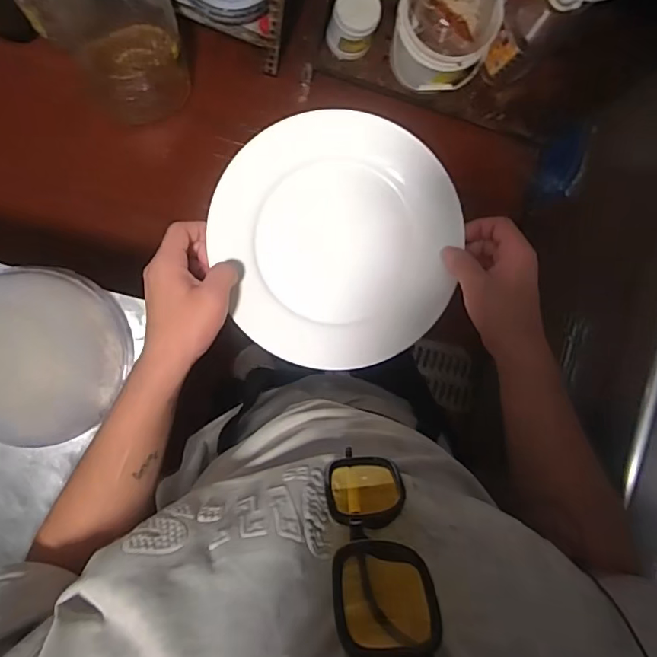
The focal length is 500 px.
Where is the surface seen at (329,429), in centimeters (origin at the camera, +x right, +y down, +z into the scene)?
(0.0, 8.0, 38.8)

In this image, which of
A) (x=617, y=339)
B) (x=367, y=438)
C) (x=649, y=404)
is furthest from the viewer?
(x=617, y=339)

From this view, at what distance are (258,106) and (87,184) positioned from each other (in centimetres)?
58.7

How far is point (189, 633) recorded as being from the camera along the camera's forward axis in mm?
214

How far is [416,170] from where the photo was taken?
1.606ft

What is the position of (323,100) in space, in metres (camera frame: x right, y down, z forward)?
(-0.015, -0.687, 1.502)

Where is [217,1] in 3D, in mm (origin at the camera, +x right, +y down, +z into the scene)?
(-284, -834, 1267)

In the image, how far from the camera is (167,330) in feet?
1.367

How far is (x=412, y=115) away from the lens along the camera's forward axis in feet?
4.702

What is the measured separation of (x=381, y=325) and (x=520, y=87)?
1.199m

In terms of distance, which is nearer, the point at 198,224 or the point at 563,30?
the point at 198,224

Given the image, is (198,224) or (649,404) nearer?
(198,224)

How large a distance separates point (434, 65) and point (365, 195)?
0.904 m

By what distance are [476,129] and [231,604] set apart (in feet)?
4.582

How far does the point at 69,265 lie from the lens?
1.637 meters

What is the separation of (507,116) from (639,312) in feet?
2.677

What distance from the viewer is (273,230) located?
0.498 metres

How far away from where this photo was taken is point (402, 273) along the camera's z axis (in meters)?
0.507

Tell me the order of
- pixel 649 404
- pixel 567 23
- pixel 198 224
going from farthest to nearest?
pixel 567 23 → pixel 649 404 → pixel 198 224

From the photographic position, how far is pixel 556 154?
4.269ft

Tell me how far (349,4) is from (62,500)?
128.3cm

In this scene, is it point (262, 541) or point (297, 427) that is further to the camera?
point (297, 427)

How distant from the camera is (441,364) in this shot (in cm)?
115.2
